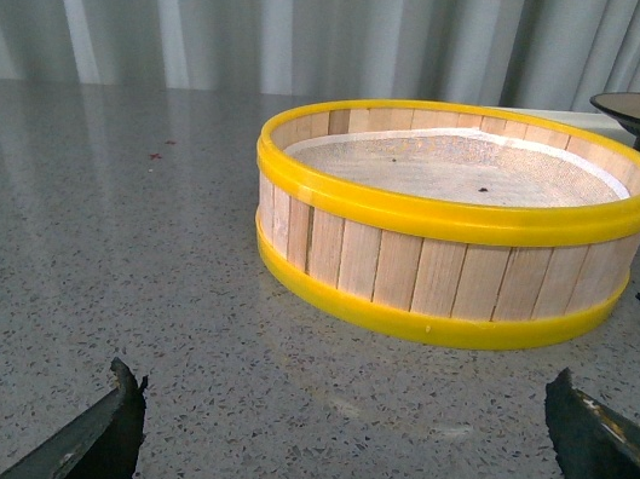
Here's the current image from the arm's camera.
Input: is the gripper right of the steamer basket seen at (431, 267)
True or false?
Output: false
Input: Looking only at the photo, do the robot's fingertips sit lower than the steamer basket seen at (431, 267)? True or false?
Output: true
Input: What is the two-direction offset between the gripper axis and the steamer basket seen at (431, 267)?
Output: right 1.9 in / down 0.9 in
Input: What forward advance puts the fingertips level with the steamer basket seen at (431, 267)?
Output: roughly 4.1 in
